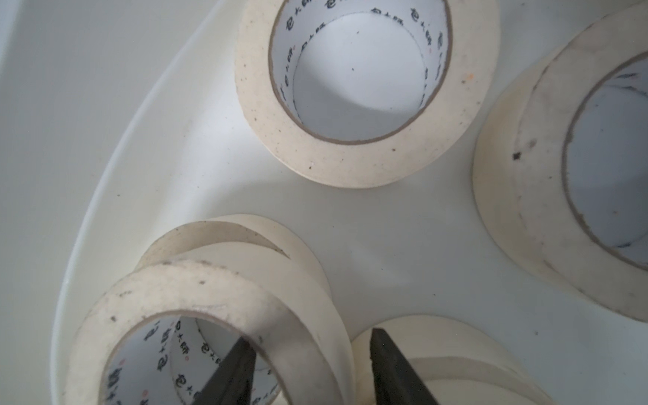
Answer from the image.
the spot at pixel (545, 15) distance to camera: 14 cm
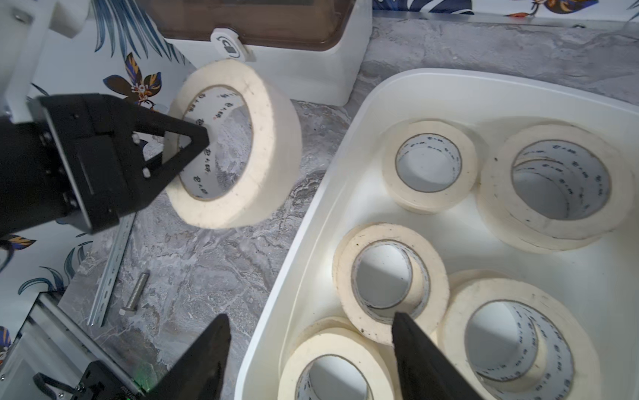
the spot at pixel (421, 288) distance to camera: 30 cm
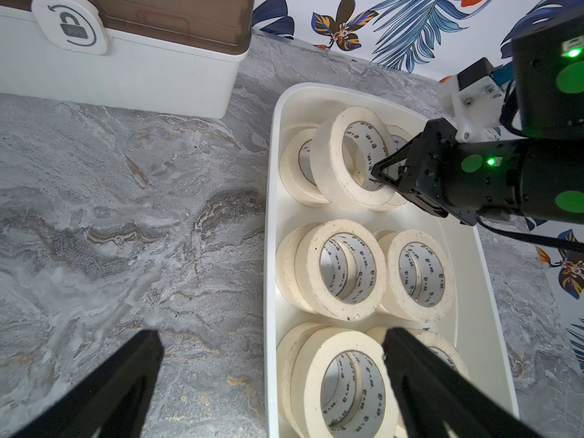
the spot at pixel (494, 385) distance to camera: 35 cm
